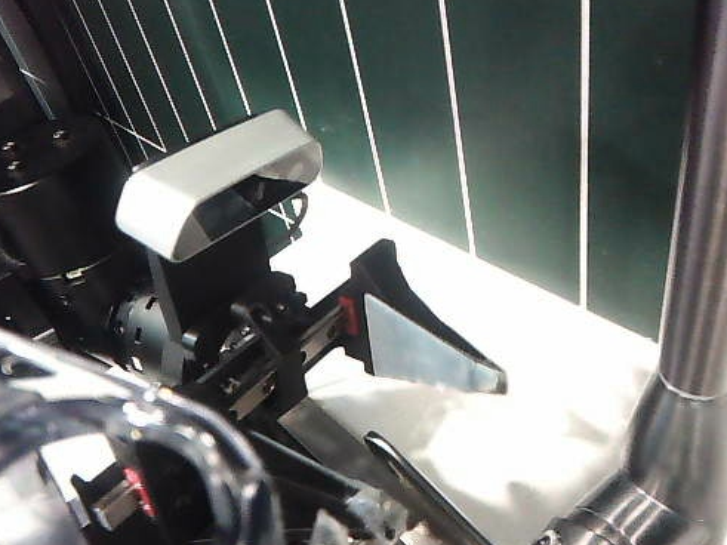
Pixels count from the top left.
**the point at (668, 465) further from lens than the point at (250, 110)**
No.

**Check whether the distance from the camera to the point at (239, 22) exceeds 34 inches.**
No.

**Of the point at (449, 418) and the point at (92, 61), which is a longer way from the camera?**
For the point at (449, 418) versus the point at (92, 61), the deeper object is the point at (92, 61).

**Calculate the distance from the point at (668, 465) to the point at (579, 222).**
The 3D distance between the point at (668, 465) and the point at (579, 222) comes to 5.3 inches.

